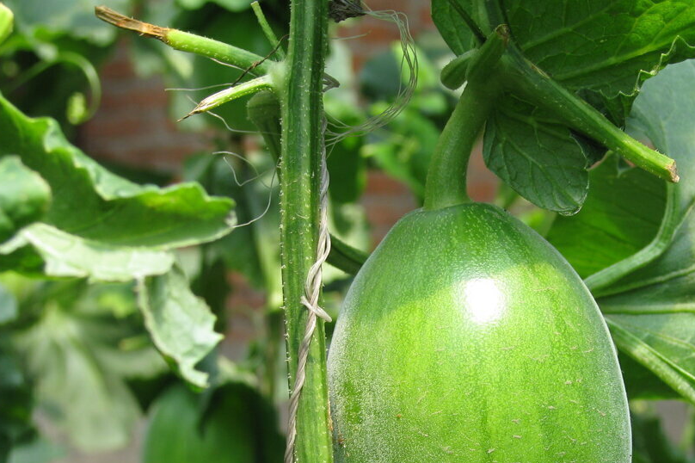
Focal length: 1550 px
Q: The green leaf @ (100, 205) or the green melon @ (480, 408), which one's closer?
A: the green melon
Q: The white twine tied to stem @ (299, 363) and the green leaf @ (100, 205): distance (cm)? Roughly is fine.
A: 13 centimeters
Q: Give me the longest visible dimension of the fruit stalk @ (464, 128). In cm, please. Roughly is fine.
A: 5 centimeters
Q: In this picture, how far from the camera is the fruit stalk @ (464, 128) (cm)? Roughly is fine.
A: 41 centimeters
